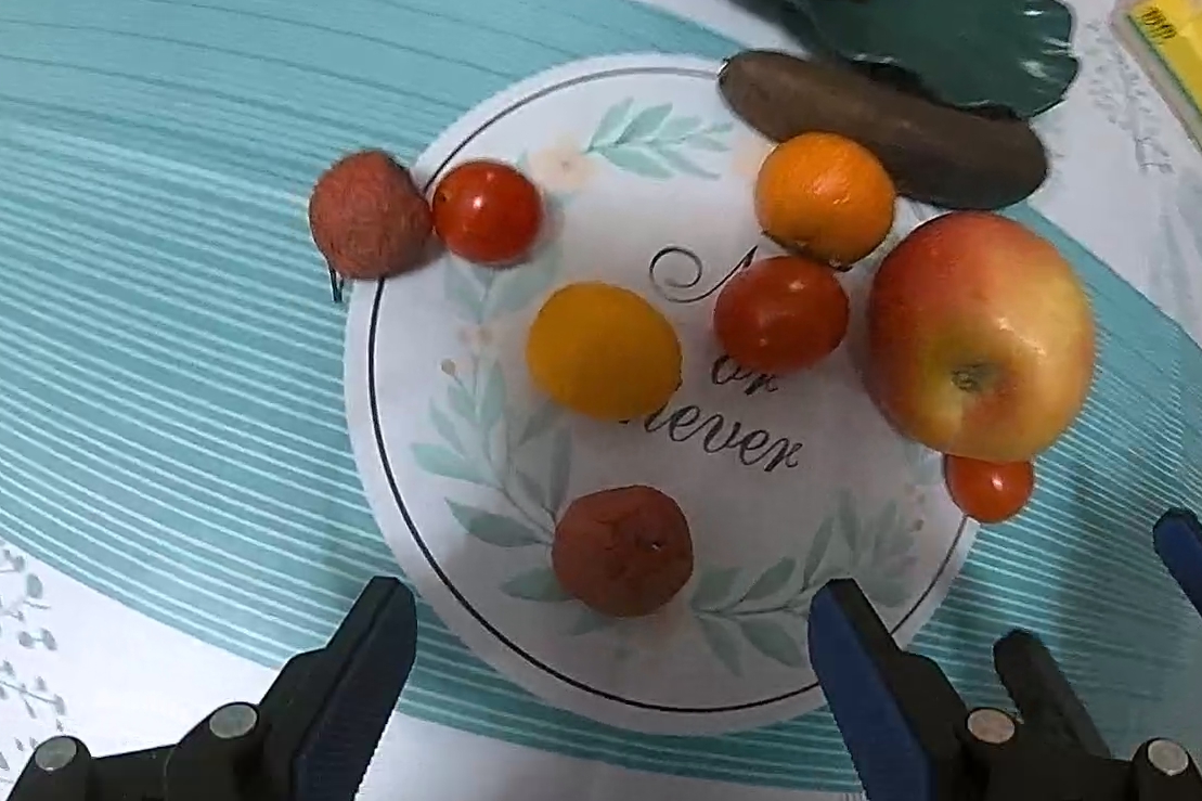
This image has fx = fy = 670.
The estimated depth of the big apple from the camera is 0.140 metres.
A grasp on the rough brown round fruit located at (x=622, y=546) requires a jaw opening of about 0.032 metres.
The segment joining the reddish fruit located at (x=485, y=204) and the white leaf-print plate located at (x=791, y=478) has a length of 0.109 metres.
